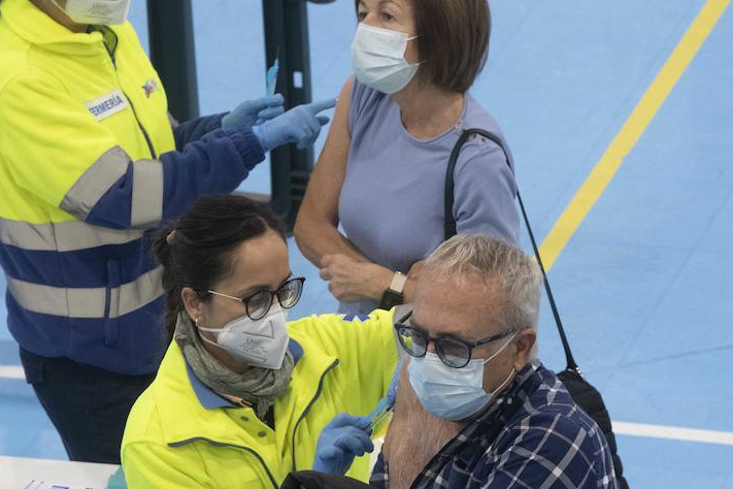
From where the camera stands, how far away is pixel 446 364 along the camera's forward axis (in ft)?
19.5

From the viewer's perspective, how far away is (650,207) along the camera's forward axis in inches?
590

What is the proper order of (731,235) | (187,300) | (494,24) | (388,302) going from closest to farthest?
(187,300) < (388,302) < (731,235) < (494,24)

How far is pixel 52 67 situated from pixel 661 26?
8788 millimetres

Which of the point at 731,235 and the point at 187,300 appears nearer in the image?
the point at 187,300

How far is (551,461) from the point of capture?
5784mm

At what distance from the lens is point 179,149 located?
396 inches

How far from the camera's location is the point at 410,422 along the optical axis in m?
6.41

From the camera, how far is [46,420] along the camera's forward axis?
1296 cm

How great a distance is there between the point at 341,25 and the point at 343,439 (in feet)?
36.9

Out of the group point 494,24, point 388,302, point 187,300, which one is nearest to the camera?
point 187,300

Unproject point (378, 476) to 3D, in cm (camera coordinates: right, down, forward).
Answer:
(2, 40, 653)

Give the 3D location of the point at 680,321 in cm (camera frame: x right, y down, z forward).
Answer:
(114, 28, 1363)

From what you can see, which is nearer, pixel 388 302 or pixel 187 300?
pixel 187 300

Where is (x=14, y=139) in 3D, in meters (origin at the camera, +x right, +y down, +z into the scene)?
(-0.82, -0.24, 8.76)

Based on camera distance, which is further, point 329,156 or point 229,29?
point 229,29

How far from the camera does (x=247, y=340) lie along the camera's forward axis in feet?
22.3

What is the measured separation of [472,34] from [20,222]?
1.33m

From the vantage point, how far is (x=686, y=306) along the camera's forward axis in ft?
45.2

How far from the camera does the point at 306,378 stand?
714 centimetres

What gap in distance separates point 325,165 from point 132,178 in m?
0.46

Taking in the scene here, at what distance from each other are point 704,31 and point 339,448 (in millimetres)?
10823

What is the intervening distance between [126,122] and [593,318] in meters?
4.82
